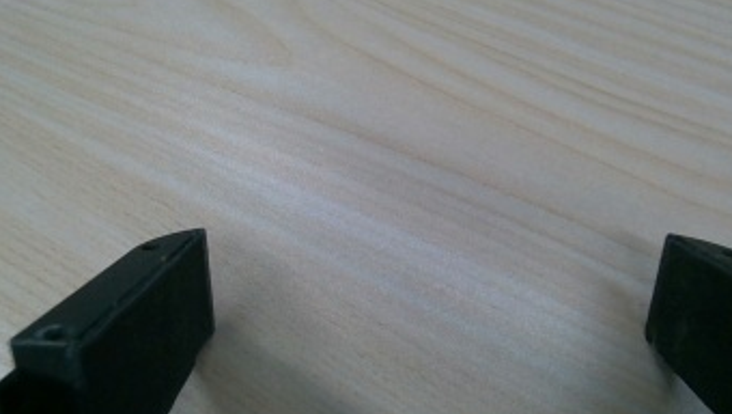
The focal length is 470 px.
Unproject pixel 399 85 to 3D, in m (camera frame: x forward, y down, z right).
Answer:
(0.129, -0.033, 0.009)

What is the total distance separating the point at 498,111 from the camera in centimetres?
12.4

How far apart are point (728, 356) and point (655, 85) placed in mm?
87

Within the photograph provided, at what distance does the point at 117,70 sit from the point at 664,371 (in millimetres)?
155

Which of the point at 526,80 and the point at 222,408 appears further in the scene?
the point at 526,80

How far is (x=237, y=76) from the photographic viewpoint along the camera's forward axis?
0.433ft

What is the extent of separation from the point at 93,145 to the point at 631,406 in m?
0.14

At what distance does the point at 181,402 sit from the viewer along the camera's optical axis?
0.09 m

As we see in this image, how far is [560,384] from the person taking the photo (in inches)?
3.59

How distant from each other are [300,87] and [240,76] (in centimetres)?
1.8

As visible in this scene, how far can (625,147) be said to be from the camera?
4.60 inches

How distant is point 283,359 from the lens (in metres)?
0.10

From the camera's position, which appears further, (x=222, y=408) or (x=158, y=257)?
(x=222, y=408)

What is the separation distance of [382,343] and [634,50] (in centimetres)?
11.0

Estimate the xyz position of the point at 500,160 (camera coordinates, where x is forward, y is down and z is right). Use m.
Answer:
(0.116, -0.012, 0.034)

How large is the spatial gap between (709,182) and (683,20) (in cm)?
5.8

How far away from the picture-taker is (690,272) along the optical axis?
0.07m

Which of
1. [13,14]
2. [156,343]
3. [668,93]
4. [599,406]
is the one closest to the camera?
[156,343]

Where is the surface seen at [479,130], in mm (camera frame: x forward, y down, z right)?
(121, -20, 29)

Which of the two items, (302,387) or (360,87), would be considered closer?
(302,387)

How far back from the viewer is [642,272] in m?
0.10

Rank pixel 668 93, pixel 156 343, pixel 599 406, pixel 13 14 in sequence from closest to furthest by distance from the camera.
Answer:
pixel 156 343 < pixel 599 406 < pixel 668 93 < pixel 13 14

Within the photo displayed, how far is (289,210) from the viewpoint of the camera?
0.11 m
